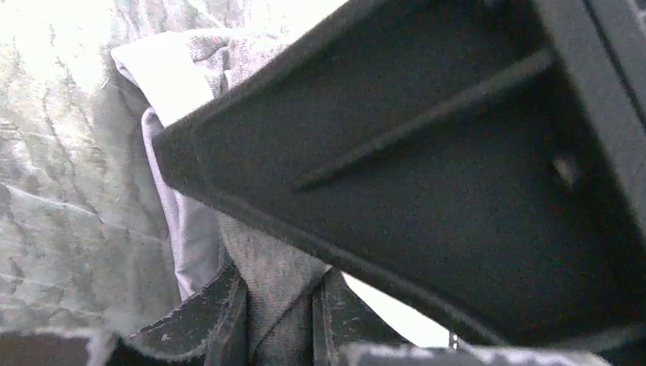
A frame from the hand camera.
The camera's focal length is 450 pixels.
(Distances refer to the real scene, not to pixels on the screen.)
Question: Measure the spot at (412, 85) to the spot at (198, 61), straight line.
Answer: Roughly 77 mm

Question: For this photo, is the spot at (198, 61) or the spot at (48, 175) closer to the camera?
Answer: The spot at (48, 175)

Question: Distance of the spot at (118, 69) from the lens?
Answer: Roughly 121 mm

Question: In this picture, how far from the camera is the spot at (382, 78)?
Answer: Roughly 80 mm

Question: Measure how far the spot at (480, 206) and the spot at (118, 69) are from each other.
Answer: Roughly 99 mm

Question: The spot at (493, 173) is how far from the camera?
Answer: Roughly 73 mm

